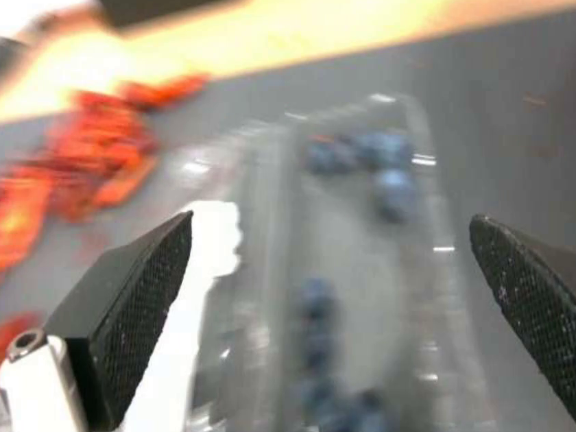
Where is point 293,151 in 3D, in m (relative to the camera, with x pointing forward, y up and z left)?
(0.294, 0.043, -0.005)

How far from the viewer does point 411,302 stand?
19.7 cm

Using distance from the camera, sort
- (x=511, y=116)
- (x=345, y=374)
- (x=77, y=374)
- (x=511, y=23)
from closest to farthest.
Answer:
(x=77, y=374)
(x=345, y=374)
(x=511, y=116)
(x=511, y=23)

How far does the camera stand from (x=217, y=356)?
0.712ft

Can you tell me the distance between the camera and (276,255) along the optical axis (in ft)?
0.80

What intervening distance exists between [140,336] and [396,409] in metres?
0.14

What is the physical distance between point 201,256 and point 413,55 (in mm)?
240

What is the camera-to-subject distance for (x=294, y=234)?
248 millimetres

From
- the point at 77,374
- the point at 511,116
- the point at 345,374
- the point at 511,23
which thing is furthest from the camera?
the point at 511,23

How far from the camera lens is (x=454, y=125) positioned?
0.836ft

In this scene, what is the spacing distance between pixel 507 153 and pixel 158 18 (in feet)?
1.58

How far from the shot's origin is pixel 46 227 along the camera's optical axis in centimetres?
33.9

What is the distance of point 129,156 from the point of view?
1.072 ft

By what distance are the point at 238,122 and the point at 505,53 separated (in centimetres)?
25.0

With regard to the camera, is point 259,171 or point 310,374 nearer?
point 310,374

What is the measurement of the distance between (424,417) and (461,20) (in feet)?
0.95

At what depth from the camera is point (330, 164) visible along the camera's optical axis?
10.75 inches

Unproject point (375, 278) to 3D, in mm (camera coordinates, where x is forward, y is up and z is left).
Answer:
(212, -30, -56)

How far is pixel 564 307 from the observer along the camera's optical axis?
0.07 m

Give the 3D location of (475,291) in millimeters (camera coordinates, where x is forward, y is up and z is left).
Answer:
(189, -33, -109)

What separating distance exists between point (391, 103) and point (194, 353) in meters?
0.22

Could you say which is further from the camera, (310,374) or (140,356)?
(310,374)

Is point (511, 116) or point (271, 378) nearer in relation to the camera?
point (271, 378)
